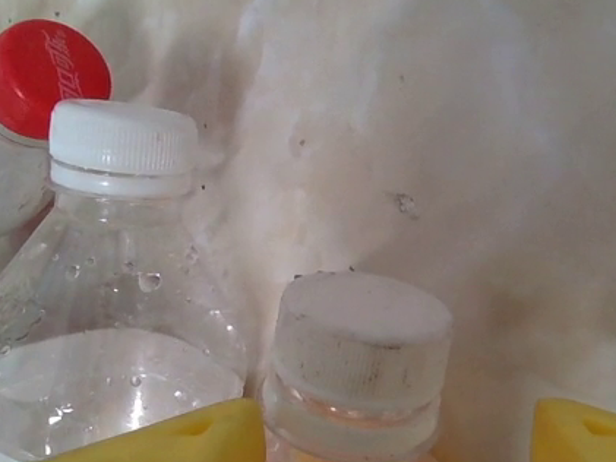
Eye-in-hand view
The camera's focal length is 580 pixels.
(1) If the image is split into two equal columns numbered 0 and 1 from the left, which holds the white cap near 133,151, column 0 or column 1?
Solution: column 0
(2) Suppose a robot drags the red cap near 38,65 a little to the right. Relative to the image, is that away from the centre or toward the centre?
Solution: toward the centre
(3) When the white cap near 133,151 is spotted after the red cap near 38,65 during a straight side-to-side glance across the photo, toward which side, left or right, is the glance moving?
Solution: right
